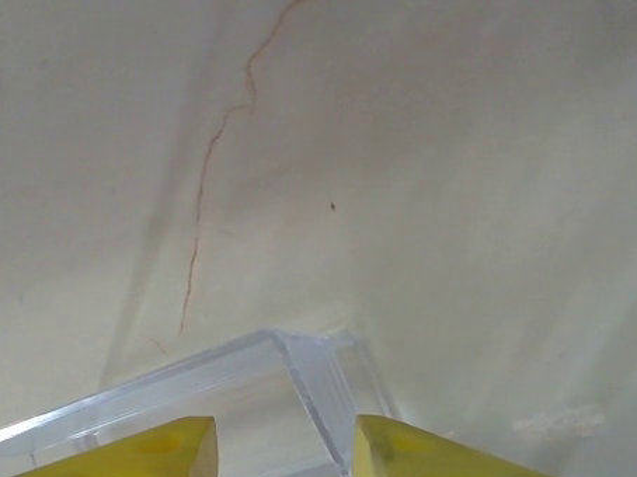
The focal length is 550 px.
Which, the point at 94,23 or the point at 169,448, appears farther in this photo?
the point at 94,23

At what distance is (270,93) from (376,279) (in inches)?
2.51

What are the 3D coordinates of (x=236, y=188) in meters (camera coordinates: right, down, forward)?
(-0.025, -0.015, 0.169)

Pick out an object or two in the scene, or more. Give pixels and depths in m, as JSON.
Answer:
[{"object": "box", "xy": [112, 410], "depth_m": 0.184}]

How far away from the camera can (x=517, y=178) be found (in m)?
0.156

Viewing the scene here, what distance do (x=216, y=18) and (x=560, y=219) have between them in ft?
0.376

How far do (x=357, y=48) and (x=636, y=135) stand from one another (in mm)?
78

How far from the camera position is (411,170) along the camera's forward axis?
0.526 feet

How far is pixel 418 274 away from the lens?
16.3cm

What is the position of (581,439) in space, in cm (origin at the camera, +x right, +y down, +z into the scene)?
(7.5, 5.8, 16.1)

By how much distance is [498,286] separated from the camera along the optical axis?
16.0 centimetres

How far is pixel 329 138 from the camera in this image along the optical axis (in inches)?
6.42

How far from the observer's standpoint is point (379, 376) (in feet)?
0.552

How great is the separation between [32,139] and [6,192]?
0.070 feet

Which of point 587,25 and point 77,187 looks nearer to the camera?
point 587,25

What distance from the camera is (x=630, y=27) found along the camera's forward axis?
0.487 feet

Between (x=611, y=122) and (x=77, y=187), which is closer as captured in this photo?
(x=611, y=122)

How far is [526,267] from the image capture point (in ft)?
0.520
